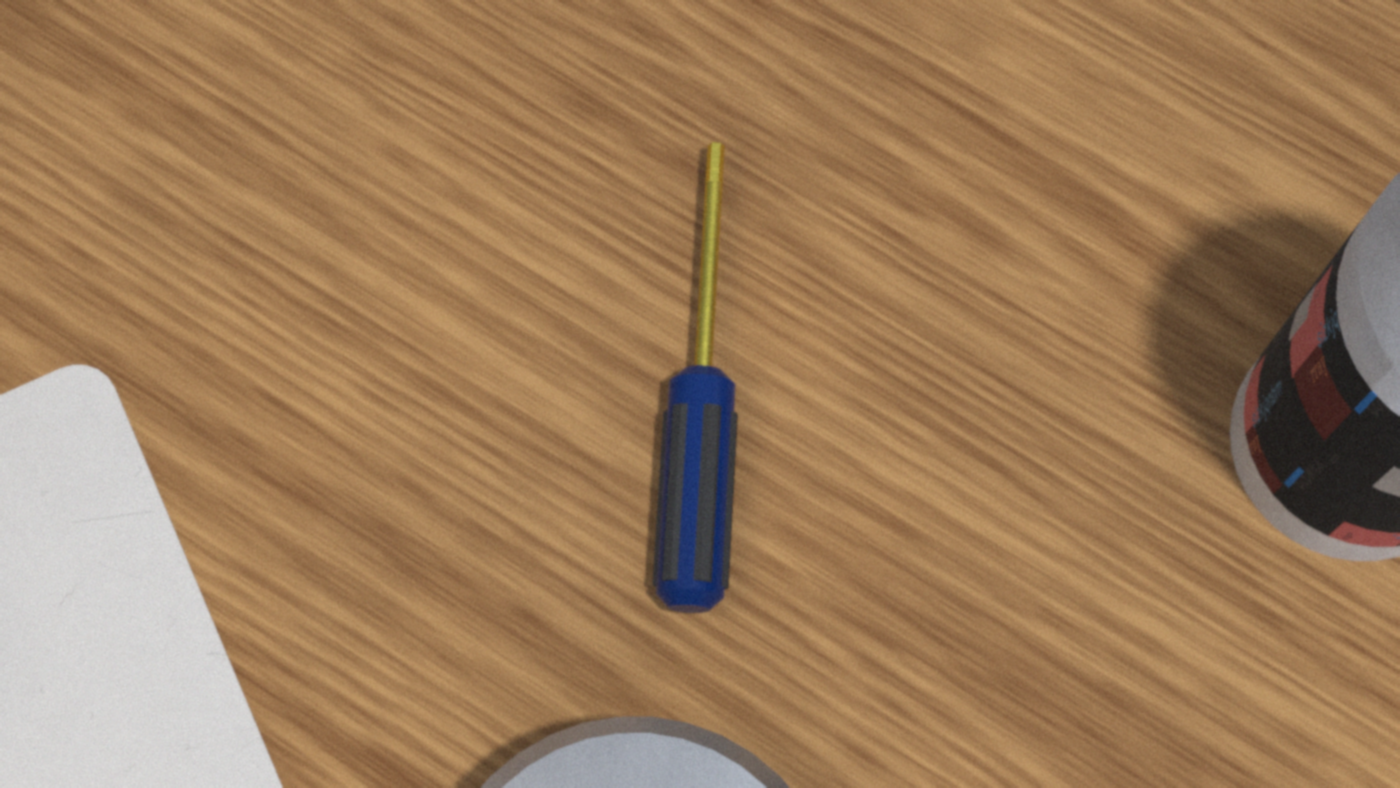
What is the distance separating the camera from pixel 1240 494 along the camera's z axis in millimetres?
510

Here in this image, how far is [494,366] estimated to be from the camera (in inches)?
20.56

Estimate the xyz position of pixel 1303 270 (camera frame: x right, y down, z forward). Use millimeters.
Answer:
(142, -29, 525)

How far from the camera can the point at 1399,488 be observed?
0.45 m

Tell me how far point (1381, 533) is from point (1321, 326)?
6.8cm

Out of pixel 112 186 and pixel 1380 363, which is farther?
pixel 112 186

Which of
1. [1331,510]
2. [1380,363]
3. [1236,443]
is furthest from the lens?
[1236,443]

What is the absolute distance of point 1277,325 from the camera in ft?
1.71

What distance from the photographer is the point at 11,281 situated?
1.740 feet

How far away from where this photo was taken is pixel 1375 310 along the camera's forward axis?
0.40 m

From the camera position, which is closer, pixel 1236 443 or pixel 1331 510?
pixel 1331 510

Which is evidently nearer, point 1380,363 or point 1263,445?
point 1380,363

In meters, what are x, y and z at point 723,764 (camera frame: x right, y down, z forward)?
(0.005, 0.076, 0.460)

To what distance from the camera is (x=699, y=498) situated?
1.627 feet

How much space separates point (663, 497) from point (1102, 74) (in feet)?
0.50

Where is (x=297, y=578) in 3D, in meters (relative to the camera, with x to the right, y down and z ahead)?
(-0.092, 0.042, 0.509)

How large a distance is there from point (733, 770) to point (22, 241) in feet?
0.71

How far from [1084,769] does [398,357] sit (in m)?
0.18

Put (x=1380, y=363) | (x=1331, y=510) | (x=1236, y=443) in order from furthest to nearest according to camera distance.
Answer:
1. (x=1236, y=443)
2. (x=1331, y=510)
3. (x=1380, y=363)

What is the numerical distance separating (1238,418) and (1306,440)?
0.05 meters

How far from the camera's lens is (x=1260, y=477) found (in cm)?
49.6

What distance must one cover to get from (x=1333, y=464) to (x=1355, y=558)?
0.06 metres

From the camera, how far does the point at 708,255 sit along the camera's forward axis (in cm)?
51.8
